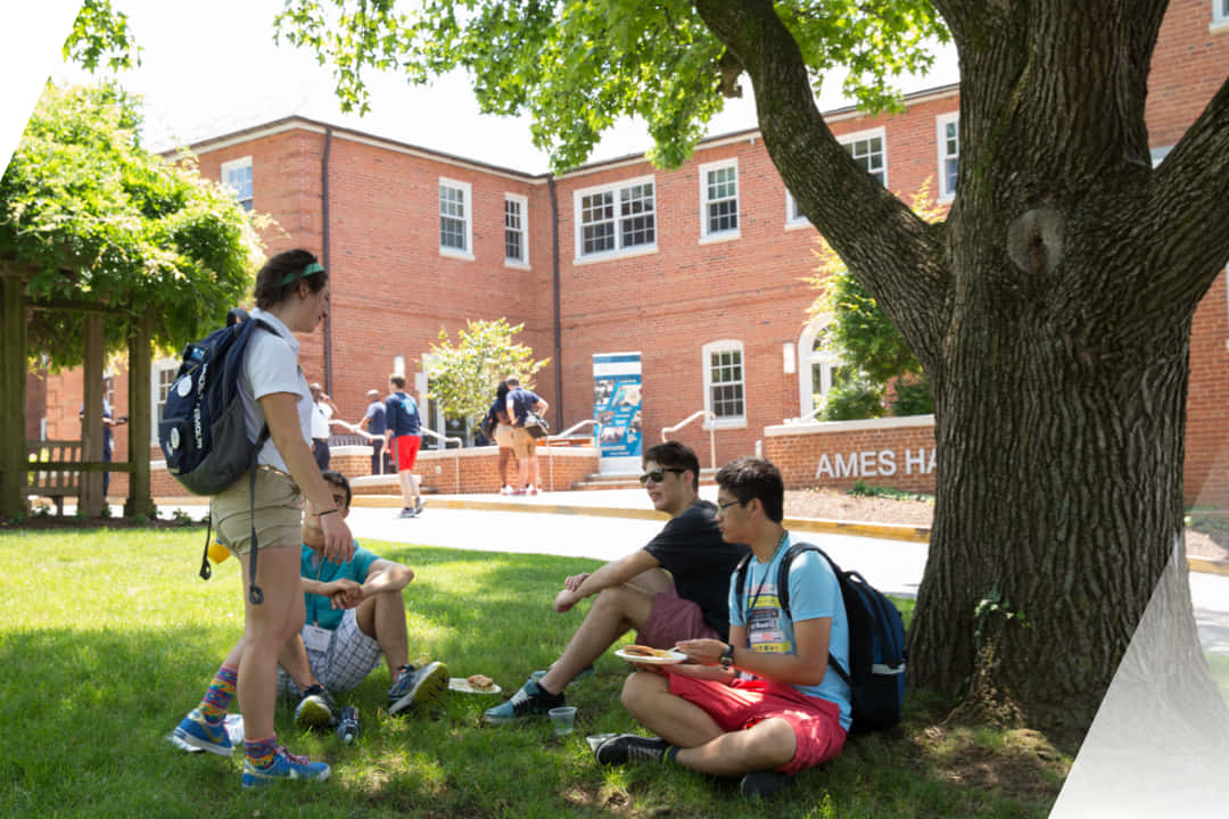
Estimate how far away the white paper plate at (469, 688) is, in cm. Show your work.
Edges: (447, 683), (502, 690)
Physical span ~ 25.9 cm
Span in pixels = sqrt((502 - 447)**2 + (690 - 683)**2) = 55 px
Focal length ~ 1140 px
Distance = focal length * physical span / span in pixels = 1140 * 25.9 / 55 = 536.8 cm
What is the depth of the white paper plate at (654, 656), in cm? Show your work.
Edges: (615, 655), (685, 658)
Physical span ~ 25.1 cm
Span in pixels = sqrt((685 - 615)**2 + (658 - 655)**2) = 70 px
Distance = focal length * physical span / span in pixels = 1140 * 25.1 / 70 = 408.8 cm
